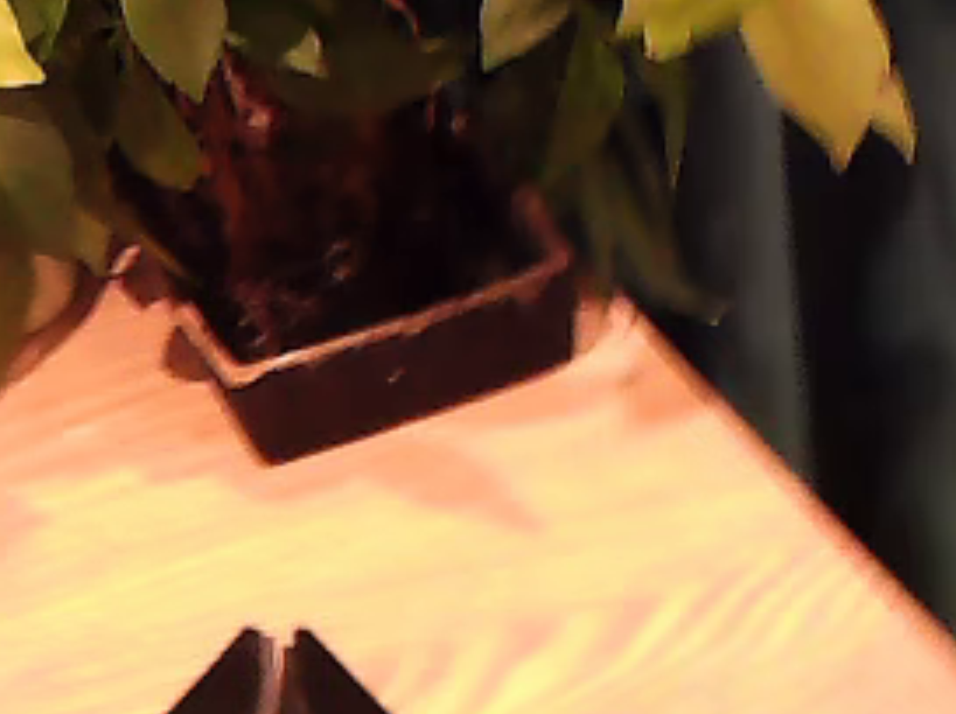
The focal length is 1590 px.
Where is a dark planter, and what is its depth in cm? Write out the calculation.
Pixel: (327, 393)
Edge pixels: (219, 384), (571, 276)
Size in pixels = √((571 - 219)² + (384 - 276)²) = 368 px
True size ≈ 11.8 cm
Distance = focal length × true size / size in pixels = 1590 × 11.8 / 368 = 51.0 cm
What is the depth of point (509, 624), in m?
0.443
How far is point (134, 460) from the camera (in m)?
0.534
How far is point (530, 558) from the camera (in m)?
0.462
